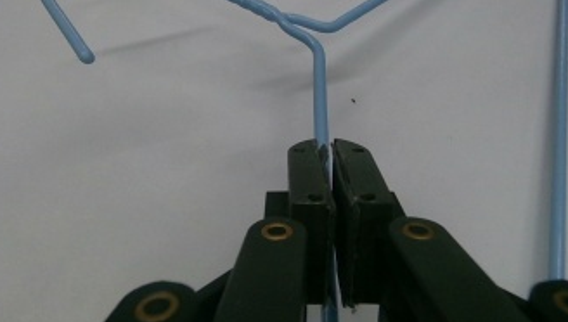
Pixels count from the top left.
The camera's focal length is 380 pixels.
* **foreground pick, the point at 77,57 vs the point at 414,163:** the point at 414,163
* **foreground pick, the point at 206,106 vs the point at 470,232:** the point at 470,232
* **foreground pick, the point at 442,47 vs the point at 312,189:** the point at 312,189
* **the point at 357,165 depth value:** 85 millimetres
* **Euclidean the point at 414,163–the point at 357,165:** 63 millimetres
